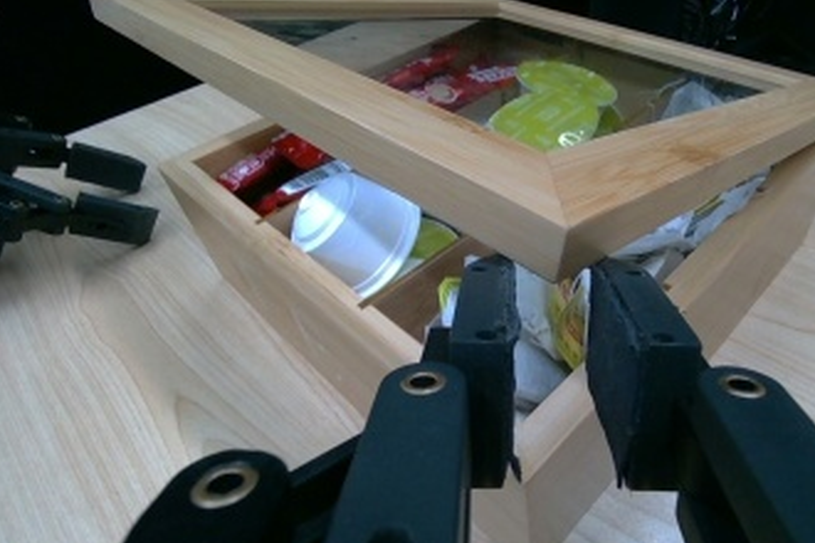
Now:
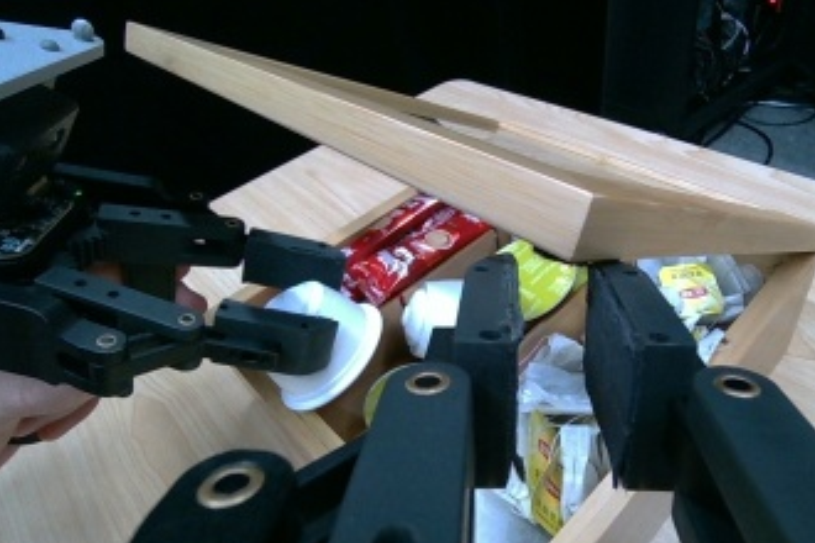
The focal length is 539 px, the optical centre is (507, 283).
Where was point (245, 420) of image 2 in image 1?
[213, 298]
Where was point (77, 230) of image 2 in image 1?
out of view
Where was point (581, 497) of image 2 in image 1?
hidden
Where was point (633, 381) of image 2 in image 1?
on the gripper
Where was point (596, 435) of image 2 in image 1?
hidden
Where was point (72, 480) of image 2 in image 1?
[8, 353]
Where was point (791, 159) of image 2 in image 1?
hidden
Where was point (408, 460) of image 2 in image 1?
on the gripper
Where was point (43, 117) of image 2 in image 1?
out of view
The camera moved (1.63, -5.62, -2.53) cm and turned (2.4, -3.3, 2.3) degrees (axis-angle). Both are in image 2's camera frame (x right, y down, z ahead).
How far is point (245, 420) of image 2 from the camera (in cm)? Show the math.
Match in image 1: (213, 298)
Lens distortion: small
With the camera's turn undone = (213, 298) rotated by (-2.4, 3.3, -2.3) degrees = (253, 331)
Parallax in y = 331 - 420 = -89 px
Pixels from centre = 331 - 283 = 48 px
Depth = (focal length * move down - pixels from centre * move ahead) / parallax = (539 * (-5.62) - 48 * (-2.53)) / (-89) = (-3029.18 - (-121.44)) / (-89) = -2907.74 / (-89) = 32.7 cm
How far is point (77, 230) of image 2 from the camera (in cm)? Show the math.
Match in image 1: out of view, so can't triangulate
Estimated depth ≈ 18.8 cm
